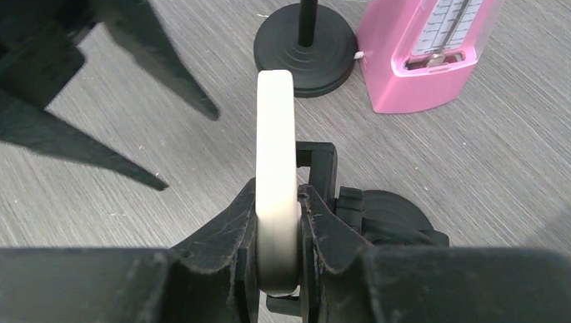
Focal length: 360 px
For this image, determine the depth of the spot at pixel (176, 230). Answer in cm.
34.8 centimetres.
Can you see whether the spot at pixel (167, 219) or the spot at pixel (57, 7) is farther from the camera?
The spot at pixel (167, 219).
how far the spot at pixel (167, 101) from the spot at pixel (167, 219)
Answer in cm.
12.5 centimetres.
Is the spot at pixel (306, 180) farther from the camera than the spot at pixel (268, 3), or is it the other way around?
The spot at pixel (268, 3).
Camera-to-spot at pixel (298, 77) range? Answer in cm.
37.1 centimetres.
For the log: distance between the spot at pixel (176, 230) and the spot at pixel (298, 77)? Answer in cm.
19.5 centimetres.
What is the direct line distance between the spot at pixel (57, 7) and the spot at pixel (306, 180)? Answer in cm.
25.0 centimetres.
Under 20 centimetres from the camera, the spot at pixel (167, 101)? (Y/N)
N.
